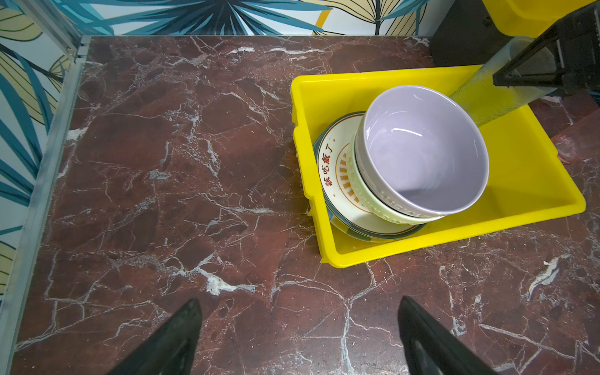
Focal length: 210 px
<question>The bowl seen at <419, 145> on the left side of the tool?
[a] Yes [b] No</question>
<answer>[b] No</answer>
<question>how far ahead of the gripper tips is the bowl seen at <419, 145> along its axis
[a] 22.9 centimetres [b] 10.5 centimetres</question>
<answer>[a] 22.9 centimetres</answer>
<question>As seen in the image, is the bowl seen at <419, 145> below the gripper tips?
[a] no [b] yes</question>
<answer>[a] no</answer>
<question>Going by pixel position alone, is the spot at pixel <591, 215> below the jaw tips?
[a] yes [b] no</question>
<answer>[b] no</answer>
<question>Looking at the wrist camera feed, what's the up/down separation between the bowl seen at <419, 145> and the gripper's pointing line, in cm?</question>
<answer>up 0.3 centimetres</answer>
